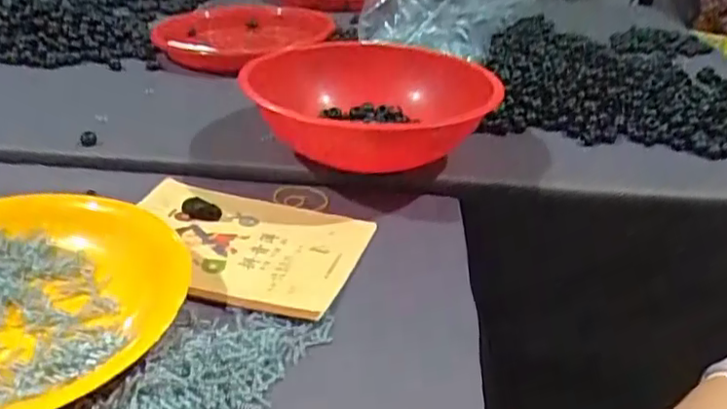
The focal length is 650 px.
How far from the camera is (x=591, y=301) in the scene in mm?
714

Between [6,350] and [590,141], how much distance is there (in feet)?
1.921

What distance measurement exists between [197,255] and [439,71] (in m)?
0.317

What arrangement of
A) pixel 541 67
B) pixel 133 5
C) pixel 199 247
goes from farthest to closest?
pixel 133 5
pixel 541 67
pixel 199 247

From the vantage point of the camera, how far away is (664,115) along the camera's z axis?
749 mm

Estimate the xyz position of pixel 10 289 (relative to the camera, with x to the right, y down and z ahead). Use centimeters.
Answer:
(-25.2, 6.1, 46.4)

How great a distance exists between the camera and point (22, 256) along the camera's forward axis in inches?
19.42

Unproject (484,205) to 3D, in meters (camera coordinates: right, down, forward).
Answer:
(0.113, 0.001, 0.603)

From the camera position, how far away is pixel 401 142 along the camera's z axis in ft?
1.862

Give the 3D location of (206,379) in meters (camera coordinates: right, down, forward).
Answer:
(-0.095, 0.105, 0.390)

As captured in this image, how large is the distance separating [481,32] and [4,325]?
2.190 ft

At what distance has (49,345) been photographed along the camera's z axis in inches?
16.52

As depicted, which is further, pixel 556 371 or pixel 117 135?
pixel 117 135

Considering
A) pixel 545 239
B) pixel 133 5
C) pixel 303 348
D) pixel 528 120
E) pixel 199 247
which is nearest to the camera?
pixel 303 348

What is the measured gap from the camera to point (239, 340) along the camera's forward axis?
0.434 meters

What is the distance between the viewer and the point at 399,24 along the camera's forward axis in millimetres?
860

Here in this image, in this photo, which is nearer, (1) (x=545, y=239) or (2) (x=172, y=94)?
(1) (x=545, y=239)

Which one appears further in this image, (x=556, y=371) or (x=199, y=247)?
(x=556, y=371)

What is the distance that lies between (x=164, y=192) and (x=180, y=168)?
0.030 metres

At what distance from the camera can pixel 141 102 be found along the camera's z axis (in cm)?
79.1

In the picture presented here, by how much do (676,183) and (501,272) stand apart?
0.639 ft

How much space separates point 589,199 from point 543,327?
0.171 metres

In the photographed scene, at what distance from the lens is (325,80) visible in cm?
73.8
